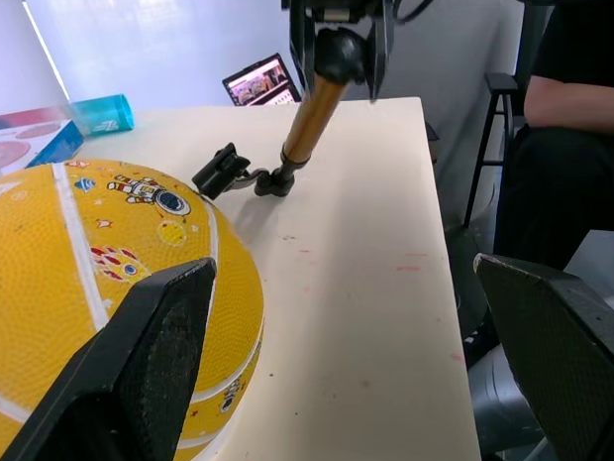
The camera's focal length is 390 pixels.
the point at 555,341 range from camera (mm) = 71
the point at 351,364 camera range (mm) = 270
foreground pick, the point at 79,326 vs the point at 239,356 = point at 79,326
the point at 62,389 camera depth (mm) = 57
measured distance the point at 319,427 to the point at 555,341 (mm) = 196
